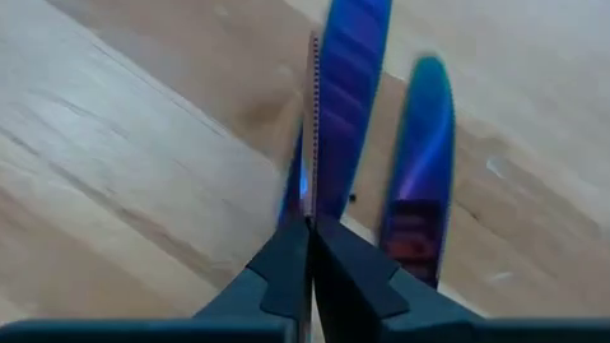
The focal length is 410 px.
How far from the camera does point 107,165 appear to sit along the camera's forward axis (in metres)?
0.126

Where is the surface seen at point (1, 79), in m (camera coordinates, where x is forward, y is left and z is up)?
(0.123, 0.096, 0.029)

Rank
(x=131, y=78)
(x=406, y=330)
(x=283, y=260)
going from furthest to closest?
1. (x=131, y=78)
2. (x=283, y=260)
3. (x=406, y=330)

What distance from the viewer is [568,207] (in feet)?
0.446

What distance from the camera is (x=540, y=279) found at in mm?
136

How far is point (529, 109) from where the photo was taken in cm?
13.4

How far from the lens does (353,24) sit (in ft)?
0.422

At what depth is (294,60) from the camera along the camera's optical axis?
0.422 ft

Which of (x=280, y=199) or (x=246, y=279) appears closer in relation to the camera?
(x=246, y=279)

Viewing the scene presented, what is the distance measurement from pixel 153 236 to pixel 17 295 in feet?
0.158

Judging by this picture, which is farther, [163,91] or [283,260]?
[163,91]

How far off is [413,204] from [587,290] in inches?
2.46

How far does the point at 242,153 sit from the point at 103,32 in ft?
0.191

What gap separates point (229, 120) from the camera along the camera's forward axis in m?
0.128

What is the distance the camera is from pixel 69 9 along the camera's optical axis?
0.124 metres

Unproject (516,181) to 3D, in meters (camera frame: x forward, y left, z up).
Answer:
(0.135, -0.066, -0.003)

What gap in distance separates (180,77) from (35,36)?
0.048 meters

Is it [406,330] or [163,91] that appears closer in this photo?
[406,330]

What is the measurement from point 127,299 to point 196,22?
90mm

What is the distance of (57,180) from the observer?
12.5 cm

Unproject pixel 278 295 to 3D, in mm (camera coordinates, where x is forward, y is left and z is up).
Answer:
(65, 4, -19)

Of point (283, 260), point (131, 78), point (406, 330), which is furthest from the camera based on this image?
point (131, 78)

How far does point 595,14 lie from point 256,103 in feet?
0.359
